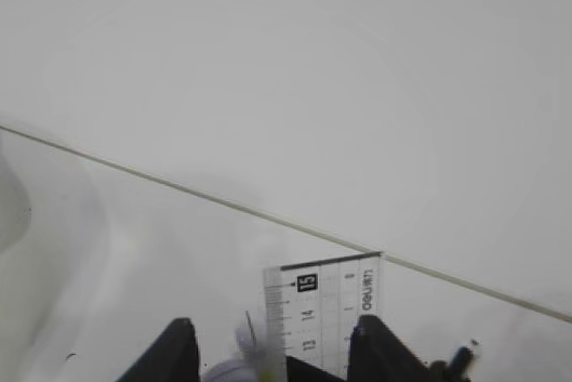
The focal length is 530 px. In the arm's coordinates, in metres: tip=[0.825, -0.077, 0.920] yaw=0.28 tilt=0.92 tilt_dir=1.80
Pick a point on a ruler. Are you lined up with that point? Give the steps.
Ruler: at (323, 312)
Where the gripper would land, going straight down: (266, 351)
Offset right in the image ≈ 0.014 m
Offset up in the image ≈ 0.008 m
Image right, in the arm's axes = (cos(yaw), sin(yaw)) = (cos(0.28), sin(0.28)) = (0.961, 0.276)
Image up, in the arm's axes = (-sin(yaw), cos(yaw)) = (-0.276, 0.961)
Move = offset right * image right + offset up * image up = 0.014 * (0.961, 0.276) + 0.008 * (-0.276, 0.961) = (0.011, 0.012) m
Goal = tip + move = (0.825, -0.077) + (0.011, 0.012) = (0.836, -0.065) m
Length of the move = sqrt(0.011^2 + 0.012^2) = 0.016 m
Lined up (within 0.02 m)? 0.016 < 0.02, so yes
